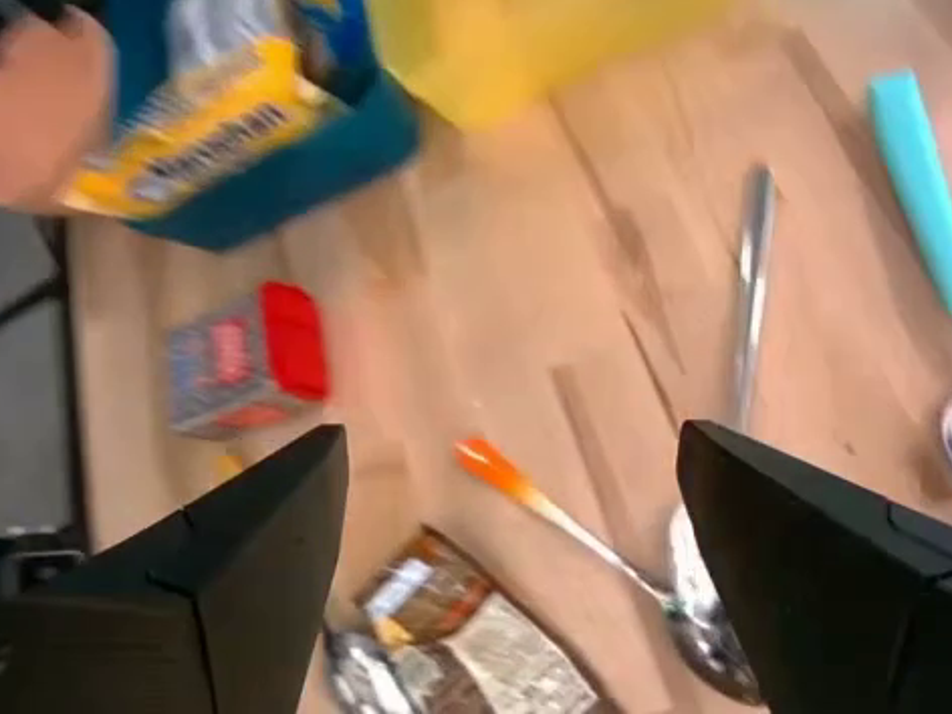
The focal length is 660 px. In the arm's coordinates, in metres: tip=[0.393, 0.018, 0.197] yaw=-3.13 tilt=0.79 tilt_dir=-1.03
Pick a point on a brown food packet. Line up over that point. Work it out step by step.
Brown food packet: pixel (458, 634)
Spot straight below the gripper: (701, 513)
Error right in the image ~ -0.106 m
Error up in the image ~ -0.052 m
Image right, in the arm's axes = (cos(yaw), sin(yaw)) = (cos(-3.13), sin(-3.13)) = (-1.000, -0.012)
Image up, in the arm's axes = (-sin(yaw), cos(yaw)) = (0.012, -1.000)
Move = error right * image right + error up * image up = -0.106 * (-1.000, -0.012) + (-0.052) * (0.012, -1.000) = (0.105, 0.053) m
Goal = tip + move = (0.393, 0.018) + (0.105, 0.053) = (0.498, 0.071) m
Distance to move = sqrt(0.105**2 + 0.053**2) = 0.118 m
Lined up before moving (within 0.02 m)? 0.118 >= 0.02, so no
